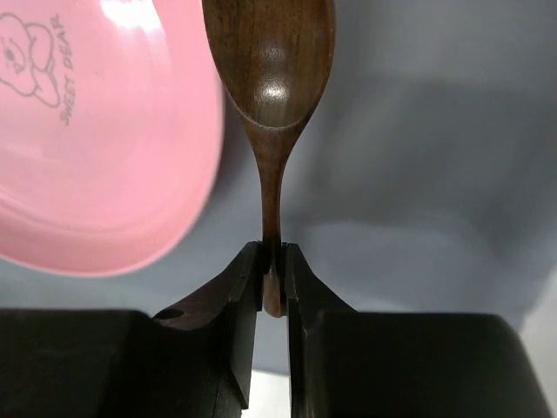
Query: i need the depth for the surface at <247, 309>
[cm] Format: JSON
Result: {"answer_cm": 10.0}
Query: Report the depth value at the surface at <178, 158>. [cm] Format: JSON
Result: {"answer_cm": 14.6}
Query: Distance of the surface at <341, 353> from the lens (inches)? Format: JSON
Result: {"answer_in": 1.2}
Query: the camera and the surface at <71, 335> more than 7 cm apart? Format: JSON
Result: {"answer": false}
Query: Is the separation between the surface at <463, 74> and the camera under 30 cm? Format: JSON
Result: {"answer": true}
